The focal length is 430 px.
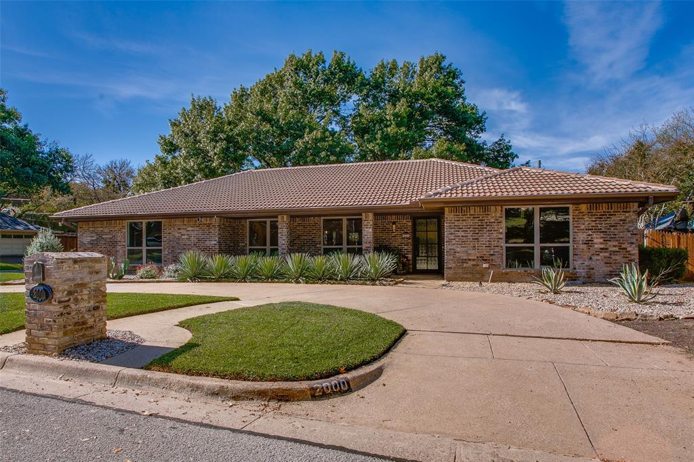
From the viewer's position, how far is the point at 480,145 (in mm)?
31438

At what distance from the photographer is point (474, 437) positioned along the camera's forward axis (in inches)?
142

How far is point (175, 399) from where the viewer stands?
4484 mm

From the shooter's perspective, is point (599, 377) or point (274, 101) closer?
point (599, 377)

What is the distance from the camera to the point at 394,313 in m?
8.41

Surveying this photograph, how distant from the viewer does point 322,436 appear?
365 cm

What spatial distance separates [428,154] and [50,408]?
2641 cm

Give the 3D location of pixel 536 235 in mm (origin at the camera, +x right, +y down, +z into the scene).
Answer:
(6017, 140, 13680)

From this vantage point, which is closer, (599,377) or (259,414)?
(259,414)

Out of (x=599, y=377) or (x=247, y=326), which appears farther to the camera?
(x=247, y=326)

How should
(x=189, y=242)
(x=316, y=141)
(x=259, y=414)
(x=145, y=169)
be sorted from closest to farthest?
1. (x=259, y=414)
2. (x=189, y=242)
3. (x=316, y=141)
4. (x=145, y=169)

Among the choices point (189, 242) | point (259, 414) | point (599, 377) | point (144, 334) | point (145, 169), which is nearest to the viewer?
point (259, 414)

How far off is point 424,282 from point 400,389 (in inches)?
369

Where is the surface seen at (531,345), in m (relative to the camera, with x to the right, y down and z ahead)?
(2.61, 1.61, 6.09)

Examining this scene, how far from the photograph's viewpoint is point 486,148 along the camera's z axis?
3175 centimetres

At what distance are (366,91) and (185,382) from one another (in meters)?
30.1

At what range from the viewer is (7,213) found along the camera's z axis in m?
37.2

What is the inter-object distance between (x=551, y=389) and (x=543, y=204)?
1019 centimetres

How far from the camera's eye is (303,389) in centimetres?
444

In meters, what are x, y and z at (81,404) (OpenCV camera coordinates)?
(-2.68, 1.76, 4.35)

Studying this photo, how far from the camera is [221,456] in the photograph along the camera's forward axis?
330 cm

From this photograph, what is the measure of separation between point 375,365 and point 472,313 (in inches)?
150

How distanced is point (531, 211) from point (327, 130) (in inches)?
703
